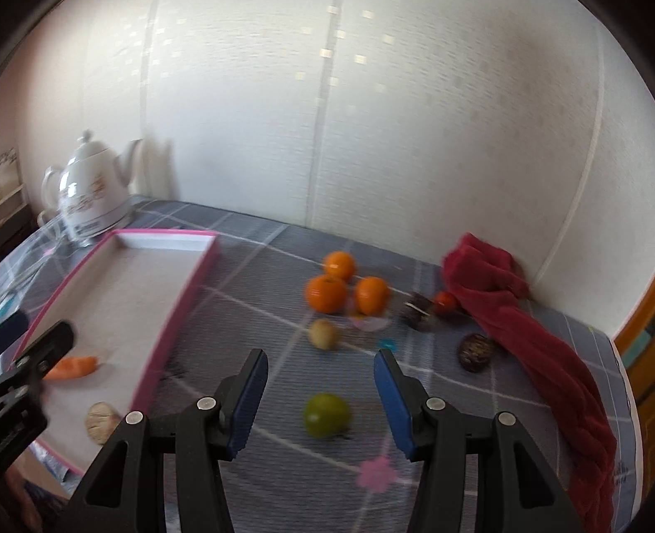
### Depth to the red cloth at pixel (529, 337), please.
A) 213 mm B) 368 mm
A)

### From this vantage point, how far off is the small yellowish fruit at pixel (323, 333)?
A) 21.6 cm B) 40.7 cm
A)

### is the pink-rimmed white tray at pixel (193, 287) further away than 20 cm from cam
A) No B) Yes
B)

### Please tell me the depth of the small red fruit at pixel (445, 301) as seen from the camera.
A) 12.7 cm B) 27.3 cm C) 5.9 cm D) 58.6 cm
B)

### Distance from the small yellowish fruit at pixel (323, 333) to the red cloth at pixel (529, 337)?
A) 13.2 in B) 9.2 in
B)

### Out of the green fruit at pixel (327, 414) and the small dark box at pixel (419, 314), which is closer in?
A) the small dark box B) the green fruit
B)

